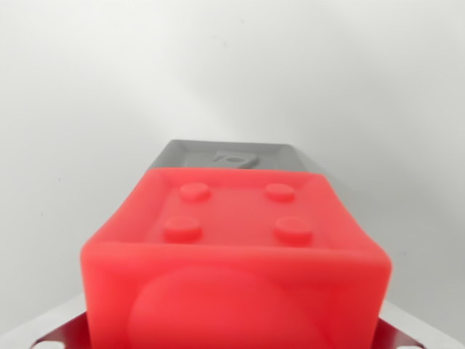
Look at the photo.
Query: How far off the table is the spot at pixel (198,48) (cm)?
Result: 0.0 centimetres
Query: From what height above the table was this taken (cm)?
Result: 16.4 centimetres
